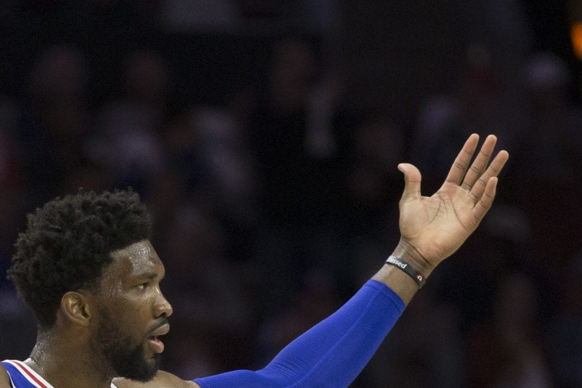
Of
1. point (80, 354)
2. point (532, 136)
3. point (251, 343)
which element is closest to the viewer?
point (80, 354)

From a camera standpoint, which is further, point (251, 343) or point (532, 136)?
point (532, 136)

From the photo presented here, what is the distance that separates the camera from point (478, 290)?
20.3 metres

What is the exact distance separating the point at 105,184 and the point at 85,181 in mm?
287

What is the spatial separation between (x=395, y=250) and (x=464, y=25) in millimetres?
18602

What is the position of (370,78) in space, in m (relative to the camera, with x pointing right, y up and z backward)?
(0.68, 0.99, -25.87)

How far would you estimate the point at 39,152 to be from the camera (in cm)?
2007

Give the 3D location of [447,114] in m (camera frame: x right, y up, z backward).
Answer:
(1.13, 0.57, -21.78)

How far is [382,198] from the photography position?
20.5 m

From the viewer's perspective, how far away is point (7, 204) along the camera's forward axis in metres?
18.6

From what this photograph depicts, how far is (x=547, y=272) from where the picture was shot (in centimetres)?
2123

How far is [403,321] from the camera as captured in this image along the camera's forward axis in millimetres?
19920

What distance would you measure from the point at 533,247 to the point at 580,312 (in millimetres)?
1591

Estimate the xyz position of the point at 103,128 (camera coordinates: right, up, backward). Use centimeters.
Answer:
(-128, 45, -2066)

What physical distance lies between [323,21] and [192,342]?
275 inches

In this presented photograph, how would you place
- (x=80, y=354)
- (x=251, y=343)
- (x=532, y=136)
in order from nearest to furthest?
1. (x=80, y=354)
2. (x=251, y=343)
3. (x=532, y=136)

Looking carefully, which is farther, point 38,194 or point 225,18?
point 225,18

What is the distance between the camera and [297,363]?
822 centimetres

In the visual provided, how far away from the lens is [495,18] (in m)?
25.9

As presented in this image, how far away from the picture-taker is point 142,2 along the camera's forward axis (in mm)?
22901

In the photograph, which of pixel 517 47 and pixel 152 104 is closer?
pixel 152 104

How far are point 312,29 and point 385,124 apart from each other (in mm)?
3869

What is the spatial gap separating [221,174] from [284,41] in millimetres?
2754
